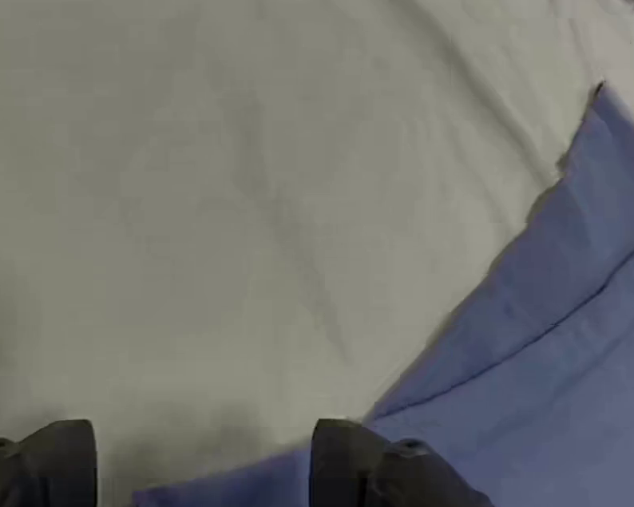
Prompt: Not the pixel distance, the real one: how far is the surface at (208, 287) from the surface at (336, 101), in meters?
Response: I'd say 0.109 m.

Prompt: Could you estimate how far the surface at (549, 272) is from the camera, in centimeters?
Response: Looks like 22.3 cm.

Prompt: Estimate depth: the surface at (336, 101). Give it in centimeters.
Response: It's about 20.3 cm away.

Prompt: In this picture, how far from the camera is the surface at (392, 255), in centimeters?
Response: About 18.2 cm.

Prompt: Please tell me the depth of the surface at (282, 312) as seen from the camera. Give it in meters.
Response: That's 0.154 m.

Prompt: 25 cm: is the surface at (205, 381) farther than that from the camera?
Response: no

